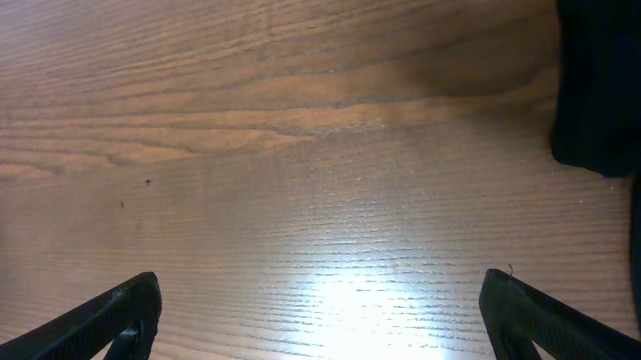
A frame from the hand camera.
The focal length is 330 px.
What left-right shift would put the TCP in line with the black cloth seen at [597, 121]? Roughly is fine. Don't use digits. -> right one hundred forty-three millimetres
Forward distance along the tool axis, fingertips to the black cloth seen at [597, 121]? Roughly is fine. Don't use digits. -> ninety-one millimetres
